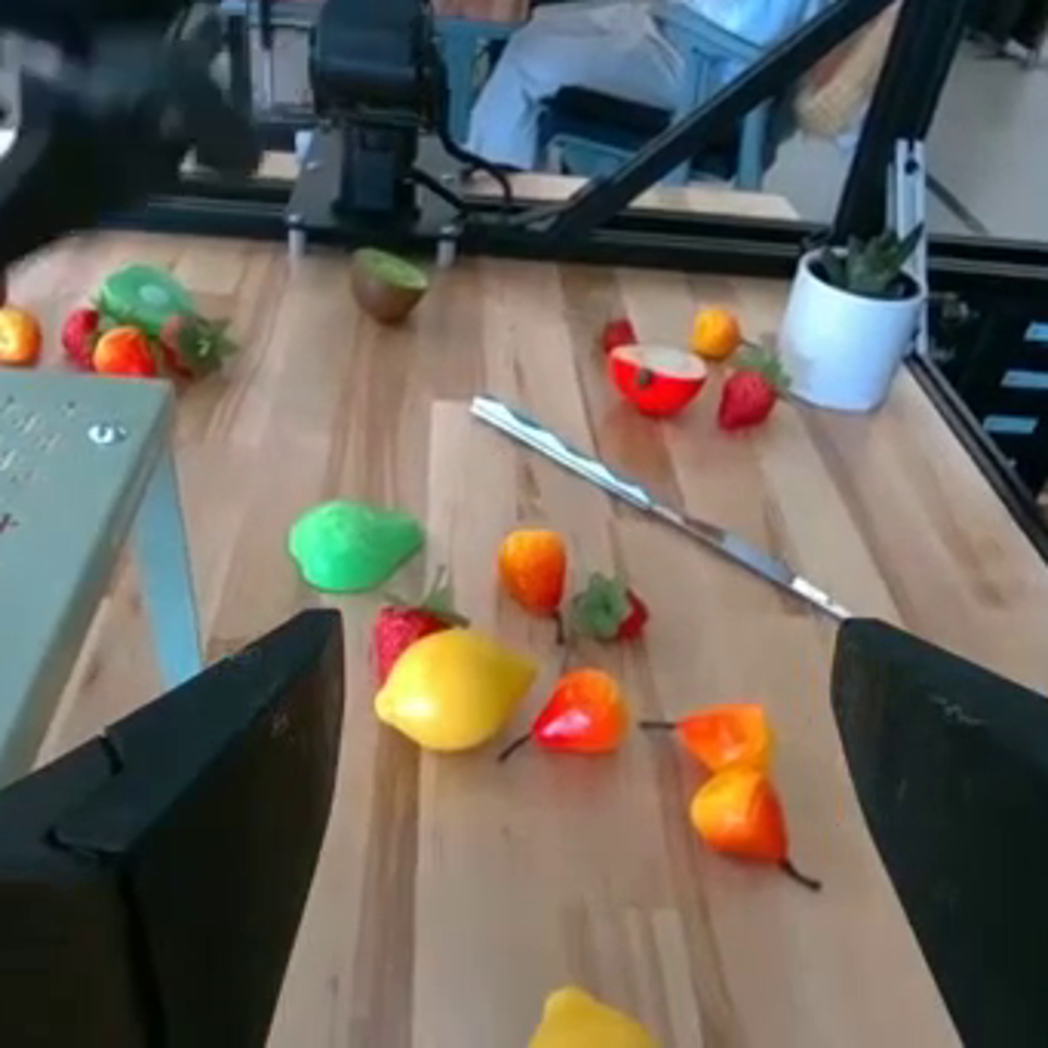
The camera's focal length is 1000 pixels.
width across the yellow lemon at (462,677) = 4.5 cm
nearer the camera, the yellow lemon at (462,677) or the silver knife at (514,422) = The yellow lemon
Euclidean the yellow lemon at (462,677)–the silver knife at (514,422) = 21.6 cm
the kiwi at (385,281) depth value = 61.8 cm
